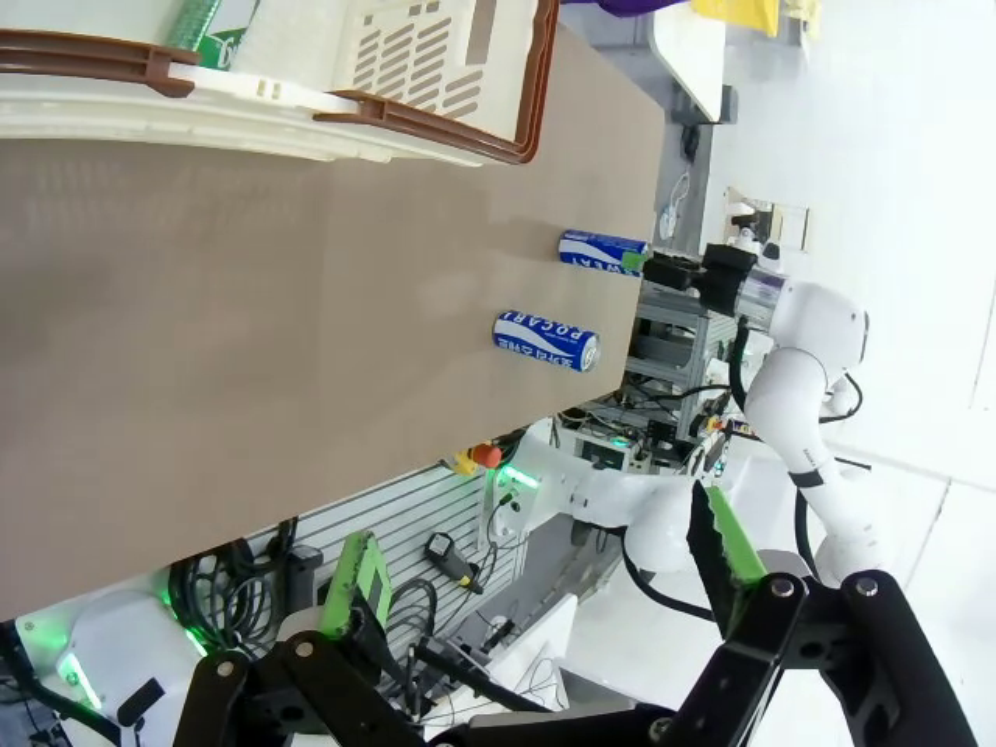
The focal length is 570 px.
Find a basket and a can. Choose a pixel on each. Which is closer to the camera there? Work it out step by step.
Basket: pixel (308, 66), depth: about 39.0 cm
Can: pixel (557, 343), depth: about 67.6 cm
Depths: 39.0 < 67.6
Answer: basket
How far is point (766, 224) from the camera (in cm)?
269.2
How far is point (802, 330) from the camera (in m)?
0.633
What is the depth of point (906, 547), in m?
3.843
